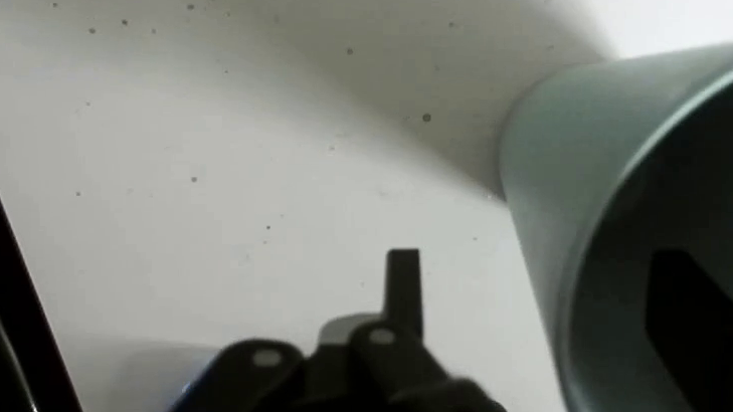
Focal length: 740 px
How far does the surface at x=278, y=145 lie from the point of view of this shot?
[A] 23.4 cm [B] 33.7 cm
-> A
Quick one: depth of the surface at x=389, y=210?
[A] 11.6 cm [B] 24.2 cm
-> B
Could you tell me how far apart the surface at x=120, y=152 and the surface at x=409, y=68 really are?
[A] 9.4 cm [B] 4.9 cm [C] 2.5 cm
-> A
